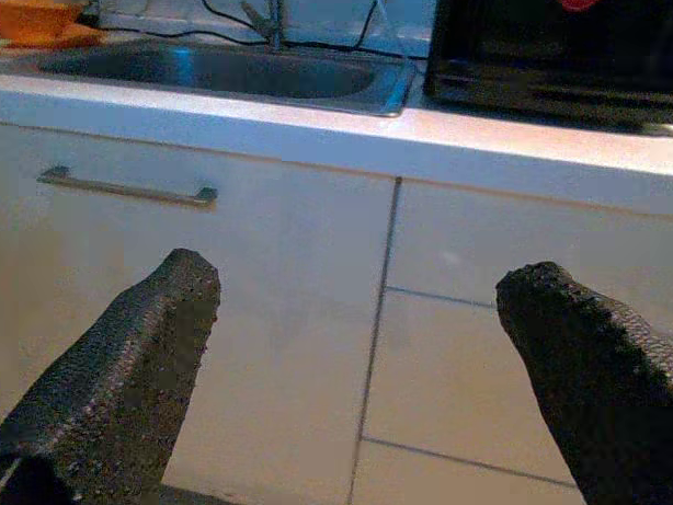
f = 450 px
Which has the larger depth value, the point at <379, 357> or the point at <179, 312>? The point at <379, 357>.
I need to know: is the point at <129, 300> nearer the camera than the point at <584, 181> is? Yes.
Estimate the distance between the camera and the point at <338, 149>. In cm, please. About 38.7 centimetres.
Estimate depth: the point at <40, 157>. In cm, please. About 46.6 centimetres.
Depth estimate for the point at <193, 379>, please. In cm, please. About 8.6 centimetres.
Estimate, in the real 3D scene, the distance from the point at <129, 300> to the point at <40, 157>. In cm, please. About 49.4 centimetres.
